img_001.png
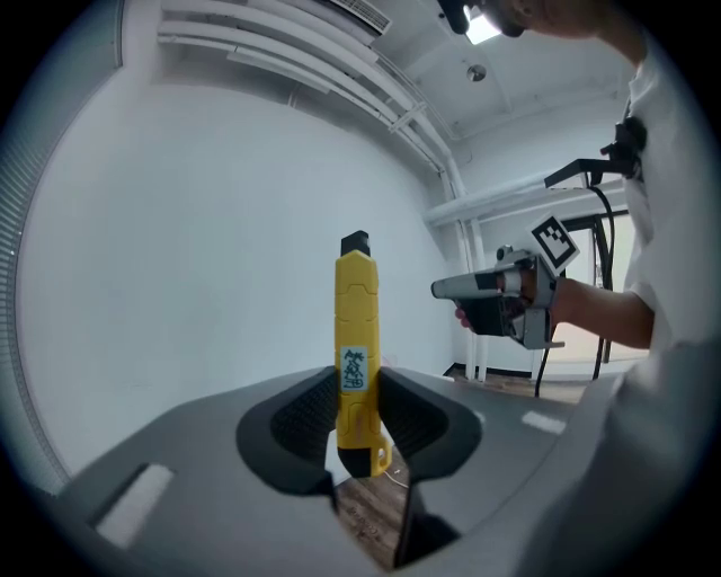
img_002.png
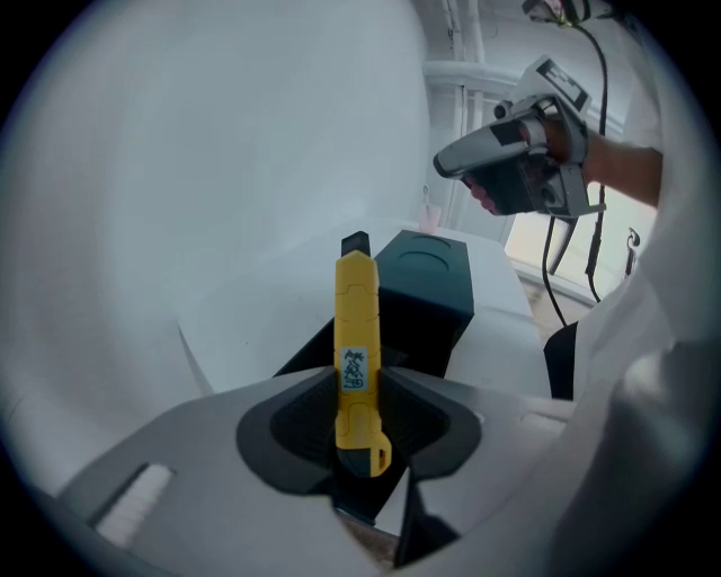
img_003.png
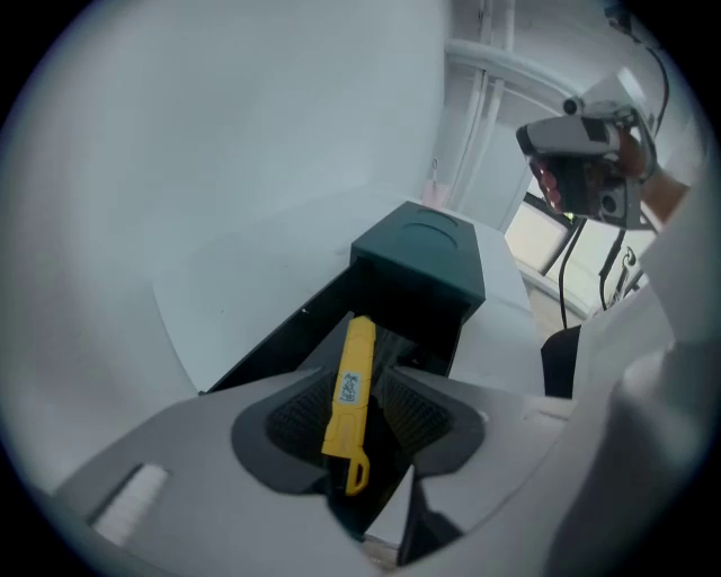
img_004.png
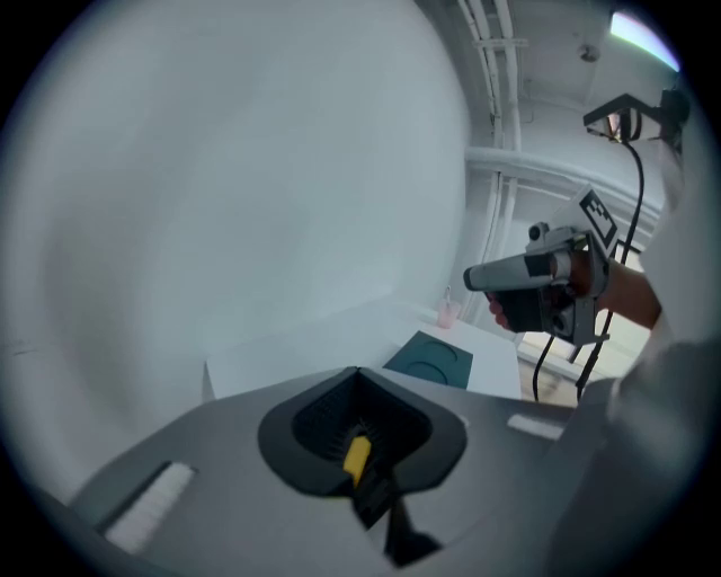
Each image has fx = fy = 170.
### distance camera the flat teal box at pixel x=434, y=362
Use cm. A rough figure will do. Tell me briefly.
It's about 31 centimetres away.

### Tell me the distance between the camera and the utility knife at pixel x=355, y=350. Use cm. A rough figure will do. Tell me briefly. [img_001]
About 10 centimetres.

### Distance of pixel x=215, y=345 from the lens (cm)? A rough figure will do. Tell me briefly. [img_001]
Looks like 27 centimetres.

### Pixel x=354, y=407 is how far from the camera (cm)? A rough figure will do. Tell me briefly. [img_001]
That's 9 centimetres.

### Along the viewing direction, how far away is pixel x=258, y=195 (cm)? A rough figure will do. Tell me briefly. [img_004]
Looks like 28 centimetres.

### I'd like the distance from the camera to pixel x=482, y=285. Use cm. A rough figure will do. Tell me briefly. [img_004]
15 centimetres from the camera.

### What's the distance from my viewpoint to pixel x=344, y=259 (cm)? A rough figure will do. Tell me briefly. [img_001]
Roughly 10 centimetres from the viewpoint.

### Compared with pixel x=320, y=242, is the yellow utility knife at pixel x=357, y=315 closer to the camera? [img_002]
Yep

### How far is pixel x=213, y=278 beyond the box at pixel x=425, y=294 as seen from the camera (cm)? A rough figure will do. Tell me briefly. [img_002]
Roughly 9 centimetres farther from the camera.

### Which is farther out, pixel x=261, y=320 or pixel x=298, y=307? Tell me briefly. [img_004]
Pixel x=298, y=307 is more distant.

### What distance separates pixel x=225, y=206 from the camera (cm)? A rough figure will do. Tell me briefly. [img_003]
I'd say 25 centimetres.

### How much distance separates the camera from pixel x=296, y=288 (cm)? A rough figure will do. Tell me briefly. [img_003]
Somewhere near 19 centimetres.

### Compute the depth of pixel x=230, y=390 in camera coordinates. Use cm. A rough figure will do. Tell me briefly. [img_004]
It's about 22 centimetres away.

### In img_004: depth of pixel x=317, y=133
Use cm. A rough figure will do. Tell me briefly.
Close to 31 centimetres.

